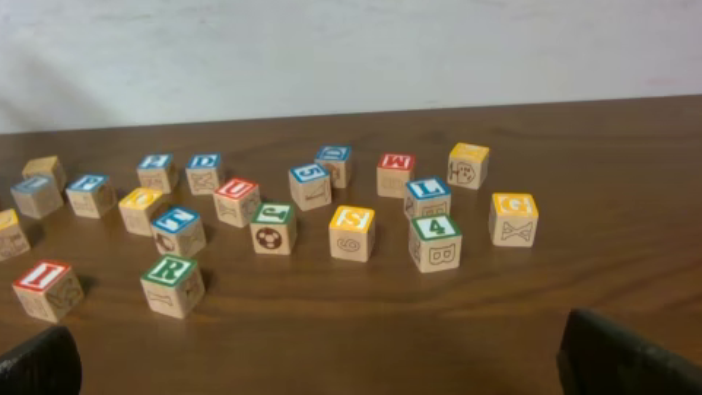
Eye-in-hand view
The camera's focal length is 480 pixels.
If I'm looking through this camera, how far away is the spot at pixel (51, 216), in centimetres?
Answer:
43.7 centimetres
Which is nearer to us in this shot, the spot at pixel (99, 344) or the spot at pixel (507, 48)?
Answer:
the spot at pixel (99, 344)
What's the front-to-back distance from the spot at pixel (50, 216) to the spot at pixel (97, 83), relative to the camera, in centimetres?
Answer:
14.8 centimetres
is the spot at pixel (359, 283) further away than 24 centimetres from cam
Answer:
yes
What's the distance to the spot at pixel (429, 305) from the camera position, in centimetres?
Answer:
32.9 centimetres
